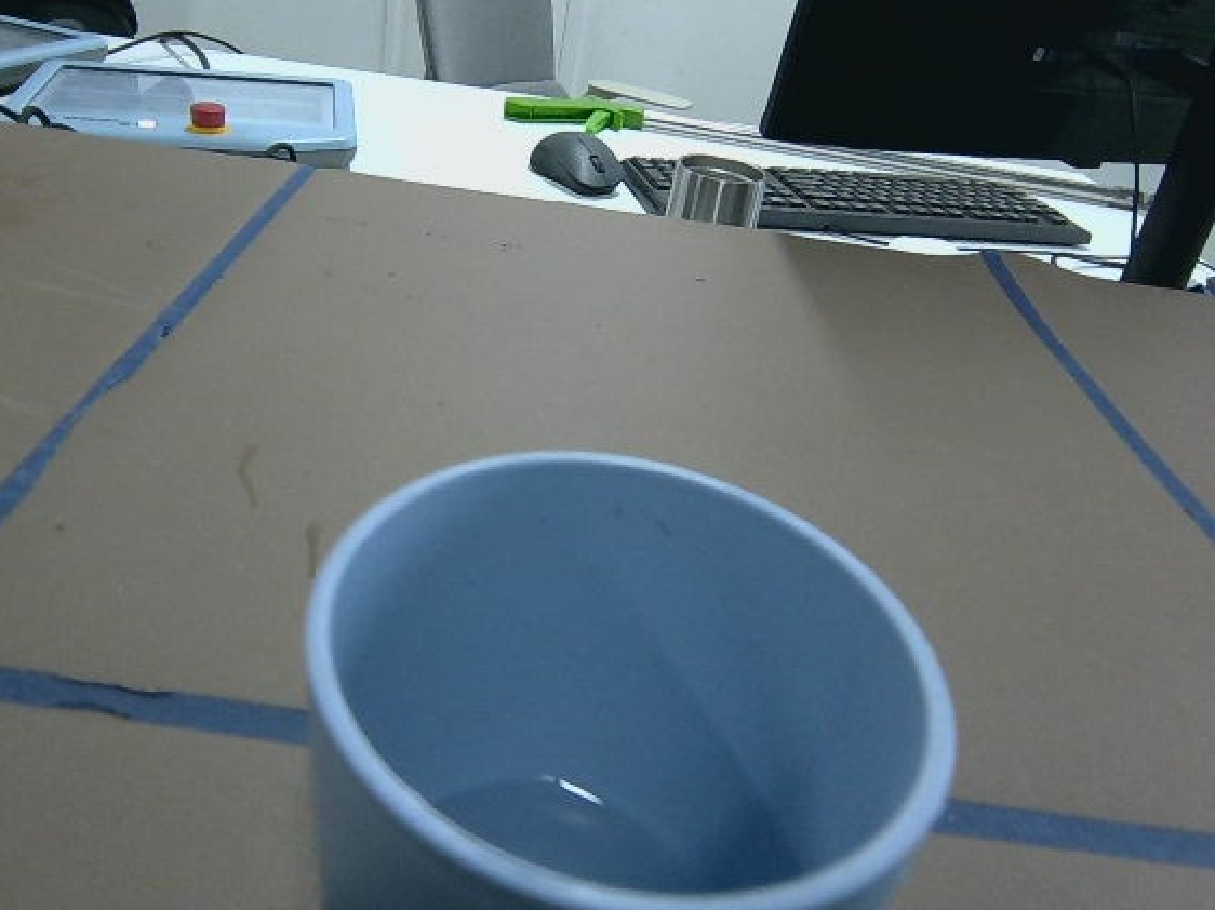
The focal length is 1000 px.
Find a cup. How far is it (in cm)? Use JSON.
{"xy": [612, 688], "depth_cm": 16.7}
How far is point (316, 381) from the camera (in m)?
0.38
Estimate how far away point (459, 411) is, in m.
0.37
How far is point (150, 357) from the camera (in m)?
0.38
